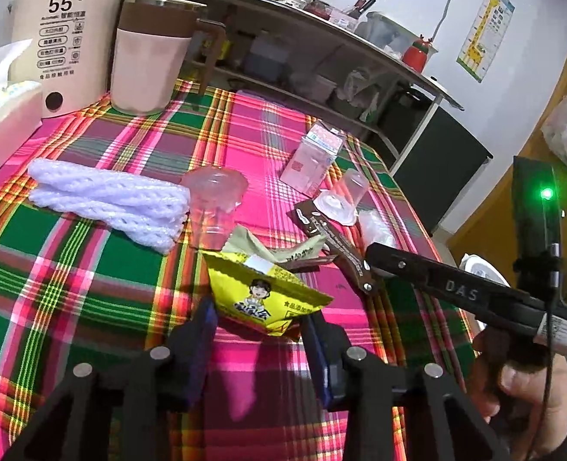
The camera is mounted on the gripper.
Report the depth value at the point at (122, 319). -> ~0.107 m
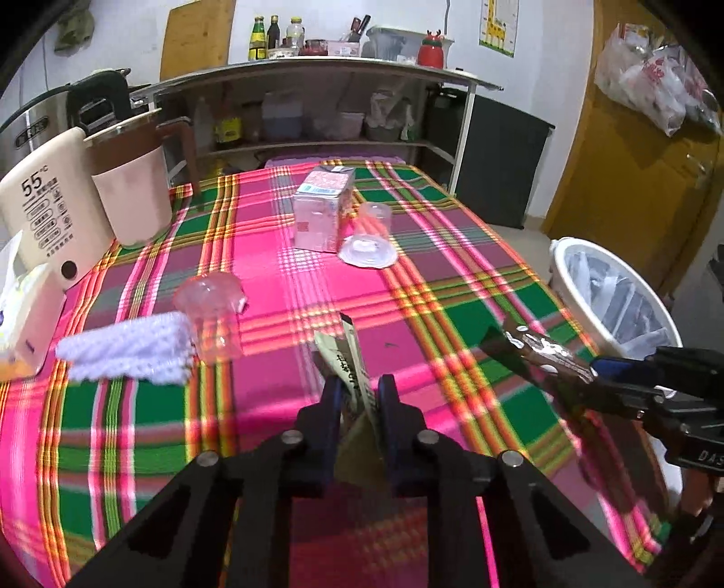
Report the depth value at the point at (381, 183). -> ~0.328 m
